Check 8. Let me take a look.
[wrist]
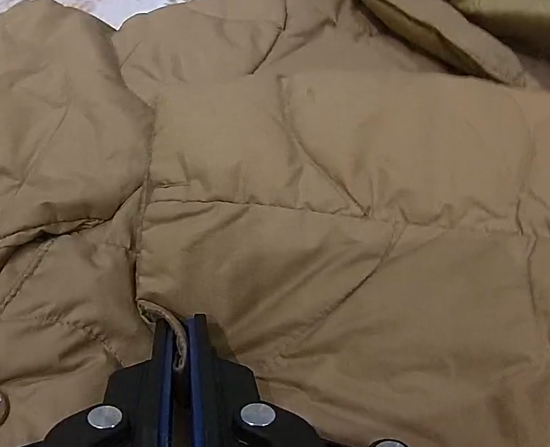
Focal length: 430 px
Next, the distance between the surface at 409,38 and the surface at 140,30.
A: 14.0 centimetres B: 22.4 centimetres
A
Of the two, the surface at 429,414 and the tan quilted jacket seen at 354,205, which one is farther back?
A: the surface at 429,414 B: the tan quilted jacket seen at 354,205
B
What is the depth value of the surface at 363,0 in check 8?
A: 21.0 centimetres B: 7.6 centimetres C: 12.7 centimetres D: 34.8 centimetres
A
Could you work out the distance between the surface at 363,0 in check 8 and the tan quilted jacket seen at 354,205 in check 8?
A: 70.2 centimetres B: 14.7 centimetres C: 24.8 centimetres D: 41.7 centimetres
B
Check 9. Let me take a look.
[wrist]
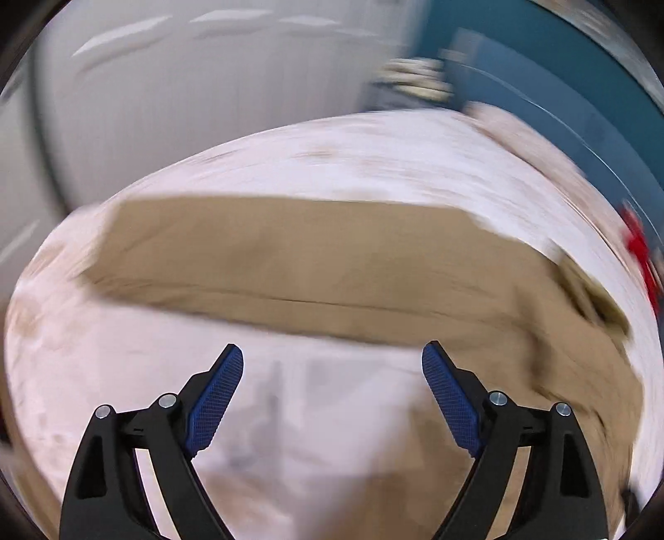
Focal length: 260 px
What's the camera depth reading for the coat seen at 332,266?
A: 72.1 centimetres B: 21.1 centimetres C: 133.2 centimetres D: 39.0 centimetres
B
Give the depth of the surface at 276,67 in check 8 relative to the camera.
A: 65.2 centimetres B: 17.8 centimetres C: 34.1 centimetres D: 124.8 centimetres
B
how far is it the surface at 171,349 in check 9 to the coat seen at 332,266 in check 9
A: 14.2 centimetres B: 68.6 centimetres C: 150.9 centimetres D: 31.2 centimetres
A
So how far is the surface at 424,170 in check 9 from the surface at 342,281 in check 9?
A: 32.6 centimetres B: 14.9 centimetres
A
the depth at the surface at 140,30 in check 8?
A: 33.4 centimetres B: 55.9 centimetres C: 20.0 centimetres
C
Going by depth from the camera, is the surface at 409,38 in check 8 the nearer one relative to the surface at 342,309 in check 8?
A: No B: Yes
A
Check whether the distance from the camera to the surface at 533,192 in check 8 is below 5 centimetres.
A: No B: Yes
A
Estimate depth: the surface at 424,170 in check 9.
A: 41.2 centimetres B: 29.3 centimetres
A
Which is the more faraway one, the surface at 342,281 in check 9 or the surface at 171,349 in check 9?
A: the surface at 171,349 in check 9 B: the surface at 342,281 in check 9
B
